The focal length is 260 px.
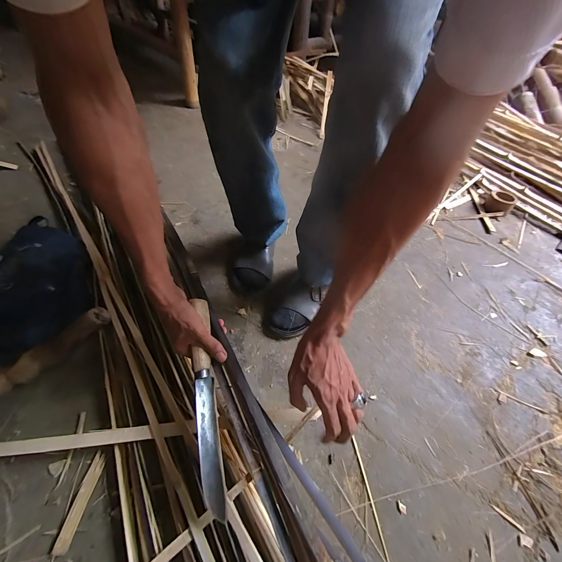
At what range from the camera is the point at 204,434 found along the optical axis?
0.37 meters

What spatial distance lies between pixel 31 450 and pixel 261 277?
1.686ft

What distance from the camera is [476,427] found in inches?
19.90

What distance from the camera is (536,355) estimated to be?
599mm

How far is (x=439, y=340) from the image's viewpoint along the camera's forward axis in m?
0.62

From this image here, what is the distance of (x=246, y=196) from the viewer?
518mm

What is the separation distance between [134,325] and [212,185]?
63.1 centimetres

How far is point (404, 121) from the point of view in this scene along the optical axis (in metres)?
0.24

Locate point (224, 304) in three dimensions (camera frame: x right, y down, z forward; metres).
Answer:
(-0.140, 0.058, 0.649)

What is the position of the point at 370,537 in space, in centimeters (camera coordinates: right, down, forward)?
(13.6, 38.9, 39.6)

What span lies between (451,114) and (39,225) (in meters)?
0.97

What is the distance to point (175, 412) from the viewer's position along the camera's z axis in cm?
45.2

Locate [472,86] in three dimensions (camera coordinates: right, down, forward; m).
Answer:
(0.126, -0.128, 0.172)

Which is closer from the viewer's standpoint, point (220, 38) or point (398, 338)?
point (220, 38)

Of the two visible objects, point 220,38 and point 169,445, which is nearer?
point 220,38

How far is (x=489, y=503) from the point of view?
1.409 feet

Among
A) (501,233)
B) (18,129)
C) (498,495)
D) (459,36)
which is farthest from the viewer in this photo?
(18,129)

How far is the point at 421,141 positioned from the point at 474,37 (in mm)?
75

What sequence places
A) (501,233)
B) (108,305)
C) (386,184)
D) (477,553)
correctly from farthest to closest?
(501,233), (108,305), (477,553), (386,184)

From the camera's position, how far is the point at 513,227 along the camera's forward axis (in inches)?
34.50

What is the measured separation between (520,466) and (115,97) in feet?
2.62

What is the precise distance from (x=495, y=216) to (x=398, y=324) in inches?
24.15

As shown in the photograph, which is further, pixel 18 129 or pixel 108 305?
pixel 18 129
